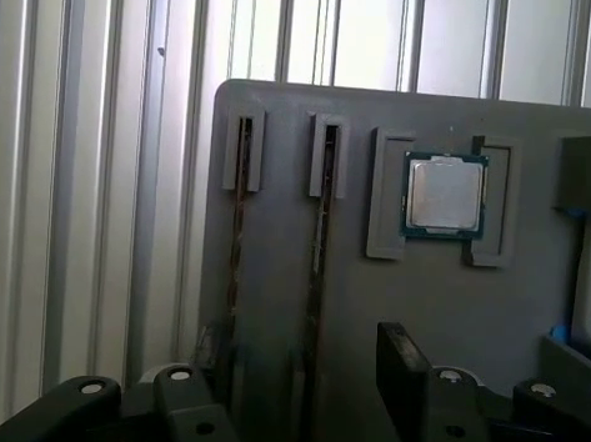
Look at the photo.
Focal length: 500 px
Prompt: Tapping the grey parts tray near <479, 301> on its left edge sends it which way, away from the centre or toward the centre of the image?
Response: away from the centre

Prompt: Suppose the picture is rotated 270 degrees counterclockwise. Is the processor chip near <445, 191> then in the top or bottom half?
Response: bottom

